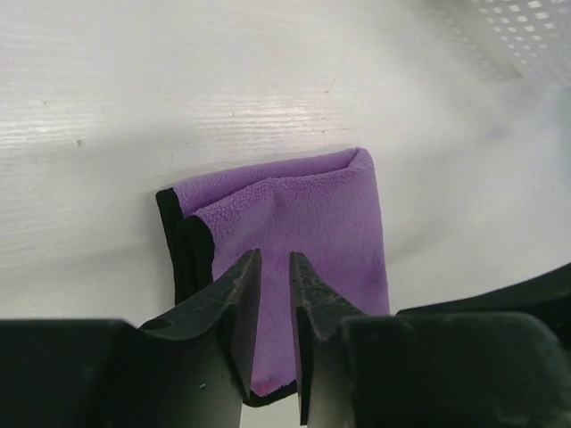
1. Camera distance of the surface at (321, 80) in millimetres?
About 225 millimeters.
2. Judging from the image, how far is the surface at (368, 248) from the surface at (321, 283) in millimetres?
About 148 millimeters.
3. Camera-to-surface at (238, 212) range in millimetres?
About 193 millimeters.
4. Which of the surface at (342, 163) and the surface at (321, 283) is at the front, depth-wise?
The surface at (321, 283).
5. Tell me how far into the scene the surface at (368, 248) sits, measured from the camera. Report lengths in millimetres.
About 242 millimeters.
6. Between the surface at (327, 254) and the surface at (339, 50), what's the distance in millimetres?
About 134 millimeters.
